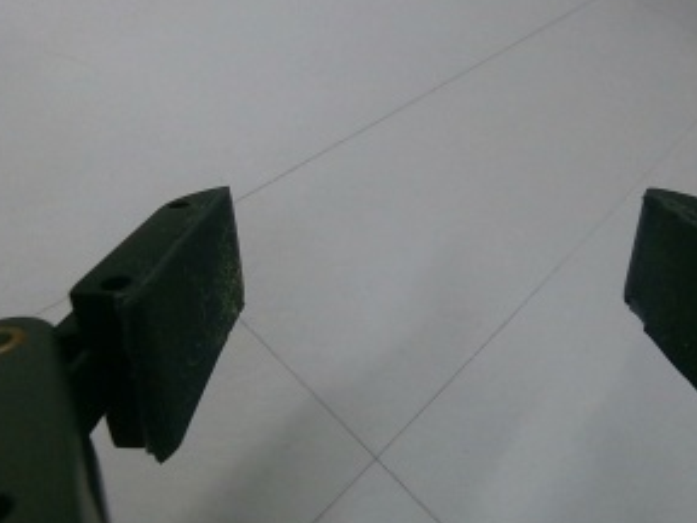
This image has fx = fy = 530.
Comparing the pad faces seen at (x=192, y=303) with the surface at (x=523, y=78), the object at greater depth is the surface at (x=523, y=78).
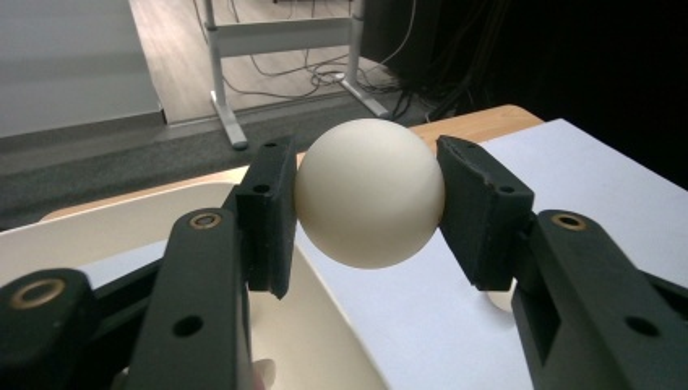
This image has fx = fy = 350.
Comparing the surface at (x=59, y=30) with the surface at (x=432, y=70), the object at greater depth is the surface at (x=432, y=70).
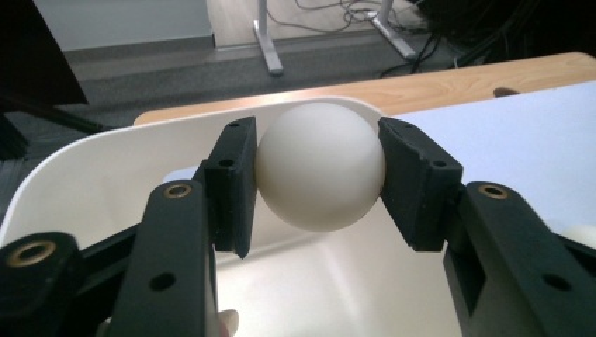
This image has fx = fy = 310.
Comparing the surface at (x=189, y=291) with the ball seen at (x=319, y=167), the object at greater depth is the ball seen at (x=319, y=167).
